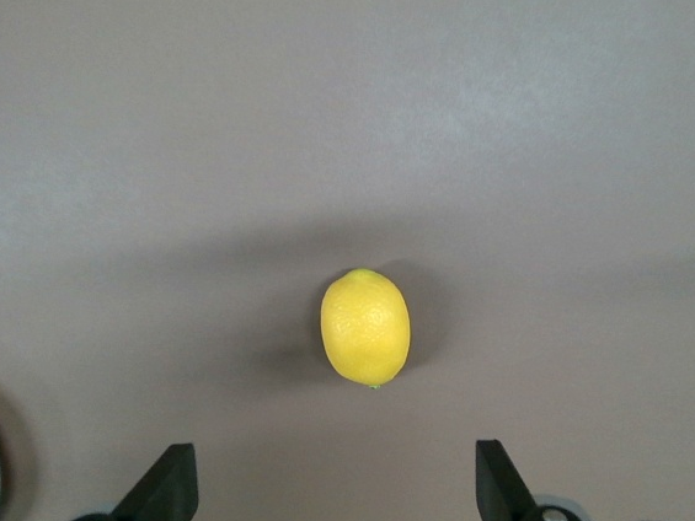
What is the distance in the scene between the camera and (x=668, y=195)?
0.335 m

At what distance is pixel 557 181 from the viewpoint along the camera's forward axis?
1.121 ft

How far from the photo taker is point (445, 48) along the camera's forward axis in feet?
1.090

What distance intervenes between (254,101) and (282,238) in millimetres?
103

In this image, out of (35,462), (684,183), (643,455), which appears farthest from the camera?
(35,462)

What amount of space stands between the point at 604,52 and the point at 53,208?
1.402 ft

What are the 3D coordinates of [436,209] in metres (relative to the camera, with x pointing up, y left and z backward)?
(0.038, -0.066, -0.355)

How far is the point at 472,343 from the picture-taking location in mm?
373

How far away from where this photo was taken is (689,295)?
348 millimetres

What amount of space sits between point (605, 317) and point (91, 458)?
1.503ft

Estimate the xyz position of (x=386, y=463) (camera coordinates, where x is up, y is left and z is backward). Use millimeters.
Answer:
(-175, -34, -403)

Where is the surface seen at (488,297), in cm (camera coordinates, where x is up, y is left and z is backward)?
(-2.9, -11.0, -36.4)

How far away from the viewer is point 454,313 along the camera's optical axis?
370 millimetres

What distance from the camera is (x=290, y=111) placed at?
0.352 metres

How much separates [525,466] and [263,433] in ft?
0.739

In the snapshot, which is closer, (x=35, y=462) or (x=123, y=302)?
(x=123, y=302)

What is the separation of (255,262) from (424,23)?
21.3cm

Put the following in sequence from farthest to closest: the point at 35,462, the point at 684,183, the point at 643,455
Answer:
the point at 35,462
the point at 643,455
the point at 684,183

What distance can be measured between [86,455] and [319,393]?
224 mm

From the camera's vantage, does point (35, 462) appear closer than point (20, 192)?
No

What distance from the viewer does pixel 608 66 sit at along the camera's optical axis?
1.061 ft

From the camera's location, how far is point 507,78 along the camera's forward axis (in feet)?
1.088

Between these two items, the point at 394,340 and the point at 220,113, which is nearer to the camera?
the point at 394,340
